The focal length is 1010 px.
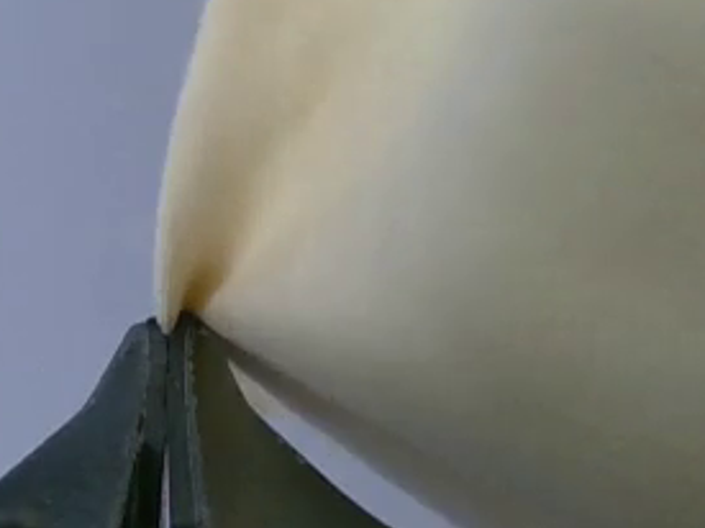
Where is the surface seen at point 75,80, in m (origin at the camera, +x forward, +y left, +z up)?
(0.343, 0.098, 0.065)

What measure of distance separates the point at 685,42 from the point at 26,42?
0.760 ft

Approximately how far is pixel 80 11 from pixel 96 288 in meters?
0.113

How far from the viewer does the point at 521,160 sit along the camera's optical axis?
0.587ft

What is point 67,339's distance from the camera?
1.315 feet

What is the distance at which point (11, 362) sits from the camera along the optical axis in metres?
0.403

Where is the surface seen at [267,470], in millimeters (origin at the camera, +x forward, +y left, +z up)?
(90, 8, -18)

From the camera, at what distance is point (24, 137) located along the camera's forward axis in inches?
13.84

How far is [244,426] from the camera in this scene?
100 millimetres

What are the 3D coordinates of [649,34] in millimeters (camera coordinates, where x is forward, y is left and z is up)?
(178, -49, 39)

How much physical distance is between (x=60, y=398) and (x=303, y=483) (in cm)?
35.2

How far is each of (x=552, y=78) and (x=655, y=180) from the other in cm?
2.4

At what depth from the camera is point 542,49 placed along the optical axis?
180 mm

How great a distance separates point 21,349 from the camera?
40.0 cm

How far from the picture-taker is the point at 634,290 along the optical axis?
0.583 feet

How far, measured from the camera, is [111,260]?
0.384 metres

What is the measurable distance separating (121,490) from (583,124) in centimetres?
12.1
